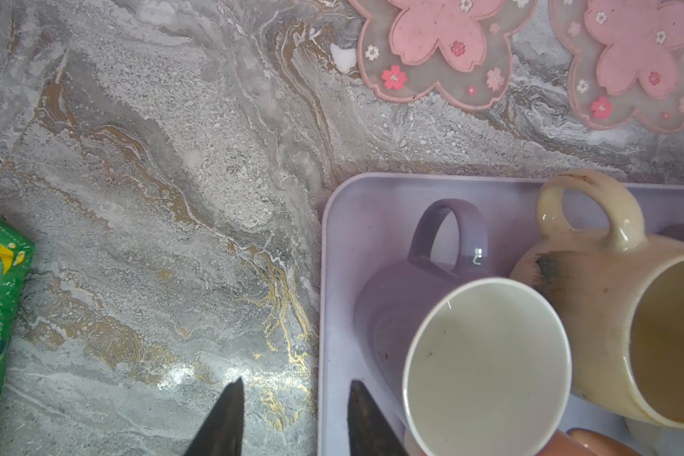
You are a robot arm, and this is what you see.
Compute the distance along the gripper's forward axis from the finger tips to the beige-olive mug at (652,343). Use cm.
7.6 centimeters.
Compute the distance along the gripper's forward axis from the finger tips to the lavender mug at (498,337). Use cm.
7.0 centimeters.
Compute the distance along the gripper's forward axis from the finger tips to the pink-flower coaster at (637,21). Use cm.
22.5 centimeters.
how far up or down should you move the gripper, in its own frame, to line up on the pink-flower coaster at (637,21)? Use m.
Up: 0.109 meters.
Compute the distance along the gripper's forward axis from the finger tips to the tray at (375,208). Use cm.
14.2 centimeters.
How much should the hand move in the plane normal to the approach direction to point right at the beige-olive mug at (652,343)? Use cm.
Right: 22.3 centimeters and down: 6.3 centimeters.
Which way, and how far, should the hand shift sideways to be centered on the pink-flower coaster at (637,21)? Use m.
Right: 0.278 meters.
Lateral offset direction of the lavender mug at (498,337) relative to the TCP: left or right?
Right.
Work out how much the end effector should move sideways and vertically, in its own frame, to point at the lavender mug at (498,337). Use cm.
Right: 11.9 centimeters and down: 5.0 centimeters.
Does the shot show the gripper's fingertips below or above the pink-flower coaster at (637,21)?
Below.
